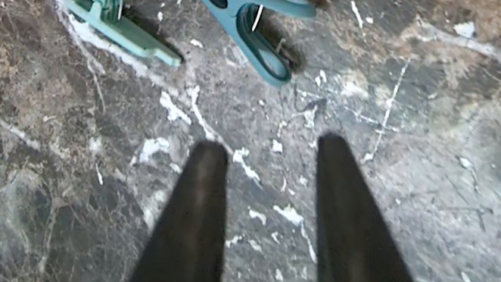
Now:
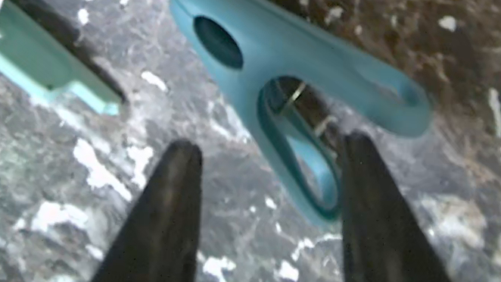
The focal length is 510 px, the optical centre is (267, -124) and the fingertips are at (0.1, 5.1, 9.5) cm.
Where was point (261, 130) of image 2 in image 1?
[246, 46]
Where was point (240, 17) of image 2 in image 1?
out of view
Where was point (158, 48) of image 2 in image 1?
[197, 24]
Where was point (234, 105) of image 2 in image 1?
[235, 43]
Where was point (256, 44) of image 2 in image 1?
out of view
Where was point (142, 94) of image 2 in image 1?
[191, 53]
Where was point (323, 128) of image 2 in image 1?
[280, 47]
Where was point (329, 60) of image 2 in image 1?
out of view
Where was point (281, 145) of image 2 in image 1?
[257, 54]
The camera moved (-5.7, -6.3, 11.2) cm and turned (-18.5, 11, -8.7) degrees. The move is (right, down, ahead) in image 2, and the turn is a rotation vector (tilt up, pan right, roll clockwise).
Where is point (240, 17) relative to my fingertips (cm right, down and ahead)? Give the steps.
In image 1: out of view, so can't triangulate
Depth: about 10.6 cm
Right of the camera: about -0.6 cm
Down from the camera: about 2.7 cm
Offset = (right, down, depth) - fingertips = (-0.6, 2.7, 10.6) - (0.1, 5.1, 9.5) = (-0.7, -2.4, 1.1) cm
Between the fingers? no
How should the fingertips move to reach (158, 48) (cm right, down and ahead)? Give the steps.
In image 1: (197, 24)
Lens distortion: small
With the camera's turn undone = (197, 24) rotated by (18.5, -11, 8.7) degrees = (88, -161)
Disparity in y = -161 - 48 = -209 px
Pixels from centre = -161 - (-124) = -37 px
Depth = (focal length * move down - pixels from centre * move ahead) / disparity = (510 * (-6.3) - (-37) * 11.2) / (-209) = (-3213 - (-414.4)) / (-209) = -2798.6 / (-209) = 13.4 cm
Right of the camera: about -2.9 cm
Down from the camera: about 4.2 cm
Offset = (right, down, depth) - fingertips = (-2.9, 4.2, 13.4) - (0.1, 5.1, 9.5) = (-3.0, -0.9, 3.9) cm
Between the fingers? no
